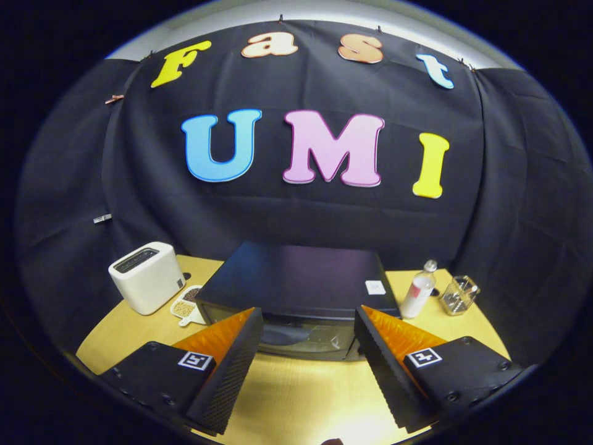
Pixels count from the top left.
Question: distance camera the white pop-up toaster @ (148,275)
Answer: That's 406 mm.

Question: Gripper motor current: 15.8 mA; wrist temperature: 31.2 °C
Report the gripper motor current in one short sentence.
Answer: The gripper motor current is 15.8 mA.

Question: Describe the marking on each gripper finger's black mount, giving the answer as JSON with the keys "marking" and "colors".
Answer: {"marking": "square fiducial tag", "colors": ["black", "white"]}

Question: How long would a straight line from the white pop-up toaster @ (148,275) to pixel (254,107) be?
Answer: About 741 mm apart.

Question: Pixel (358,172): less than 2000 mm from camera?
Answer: Yes.

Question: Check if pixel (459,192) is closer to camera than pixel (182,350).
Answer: No.

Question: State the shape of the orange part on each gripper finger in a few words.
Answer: Roughly triangular

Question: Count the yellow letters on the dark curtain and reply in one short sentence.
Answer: There are two yellow letters on the curtain.

